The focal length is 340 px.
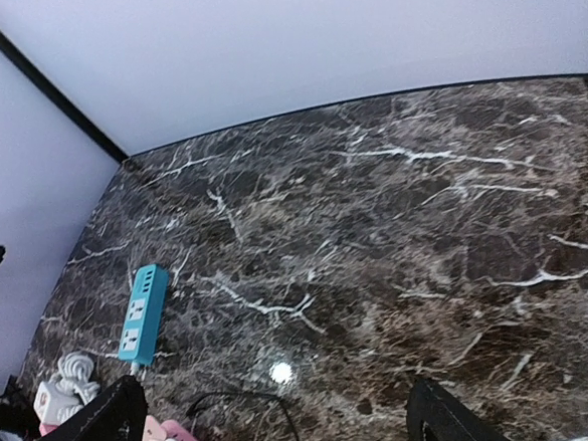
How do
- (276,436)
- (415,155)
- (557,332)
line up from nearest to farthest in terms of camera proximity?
(557,332)
(276,436)
(415,155)

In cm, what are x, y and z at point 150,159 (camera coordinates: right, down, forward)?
(-37.0, -16.0, 82.8)

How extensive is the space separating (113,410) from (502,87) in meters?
0.57

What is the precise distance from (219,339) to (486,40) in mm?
571

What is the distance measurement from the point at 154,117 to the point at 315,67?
43.9 centimetres

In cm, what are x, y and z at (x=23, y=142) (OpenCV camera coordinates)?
(-70.9, -21.1, 69.7)

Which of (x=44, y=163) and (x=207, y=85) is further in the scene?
(x=44, y=163)

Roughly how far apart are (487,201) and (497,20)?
0.28 metres

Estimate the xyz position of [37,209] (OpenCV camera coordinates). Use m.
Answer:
(-0.677, -0.032, 0.737)

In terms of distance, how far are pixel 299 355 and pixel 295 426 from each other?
7.9cm

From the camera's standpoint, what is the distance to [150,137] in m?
0.85

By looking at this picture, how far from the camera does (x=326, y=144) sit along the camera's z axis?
53.6 cm

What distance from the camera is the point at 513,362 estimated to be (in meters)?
0.25

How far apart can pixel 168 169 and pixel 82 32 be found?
377 millimetres

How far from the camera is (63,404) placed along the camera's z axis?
399 mm

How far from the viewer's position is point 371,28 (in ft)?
1.52

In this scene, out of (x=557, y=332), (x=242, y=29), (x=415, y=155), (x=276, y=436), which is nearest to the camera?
(x=557, y=332)

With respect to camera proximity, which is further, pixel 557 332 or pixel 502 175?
pixel 502 175

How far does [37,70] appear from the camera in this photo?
2.284 ft

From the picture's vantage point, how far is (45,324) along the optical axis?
654 millimetres

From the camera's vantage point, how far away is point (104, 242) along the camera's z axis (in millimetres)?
710

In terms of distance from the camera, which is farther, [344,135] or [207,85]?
[207,85]

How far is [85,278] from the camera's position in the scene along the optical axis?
663 millimetres
